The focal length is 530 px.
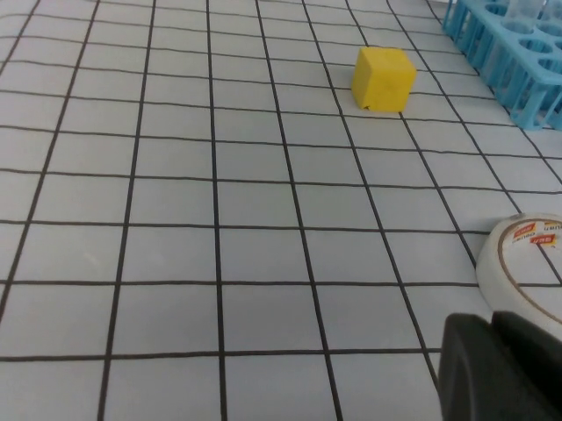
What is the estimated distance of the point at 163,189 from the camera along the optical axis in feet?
1.098

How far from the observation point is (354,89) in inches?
17.95

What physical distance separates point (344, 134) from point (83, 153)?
0.619 feet

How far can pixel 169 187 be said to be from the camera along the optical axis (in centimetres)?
33.7

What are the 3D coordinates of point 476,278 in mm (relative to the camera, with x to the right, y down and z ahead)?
(114, 37, 317)

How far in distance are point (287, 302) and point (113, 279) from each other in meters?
0.091

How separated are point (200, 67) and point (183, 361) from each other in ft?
0.943

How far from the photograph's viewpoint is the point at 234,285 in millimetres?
286

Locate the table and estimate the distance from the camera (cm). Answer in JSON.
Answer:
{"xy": [176, 263], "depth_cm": 29.1}

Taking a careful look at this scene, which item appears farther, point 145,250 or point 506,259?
point 506,259

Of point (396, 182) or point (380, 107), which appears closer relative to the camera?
point (396, 182)

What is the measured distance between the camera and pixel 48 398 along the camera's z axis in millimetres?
227

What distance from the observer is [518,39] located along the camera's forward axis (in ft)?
1.520

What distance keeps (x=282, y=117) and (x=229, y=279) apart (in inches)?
6.83

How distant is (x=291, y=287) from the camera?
291mm

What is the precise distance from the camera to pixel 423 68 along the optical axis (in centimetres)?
51.8

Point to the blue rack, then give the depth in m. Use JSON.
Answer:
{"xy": [505, 53], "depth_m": 0.467}

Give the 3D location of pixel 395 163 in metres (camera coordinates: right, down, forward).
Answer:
(0.083, -0.039, 0.392)

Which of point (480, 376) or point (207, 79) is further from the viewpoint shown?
point (207, 79)

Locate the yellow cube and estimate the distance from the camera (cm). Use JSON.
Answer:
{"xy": [384, 77], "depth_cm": 42.1}
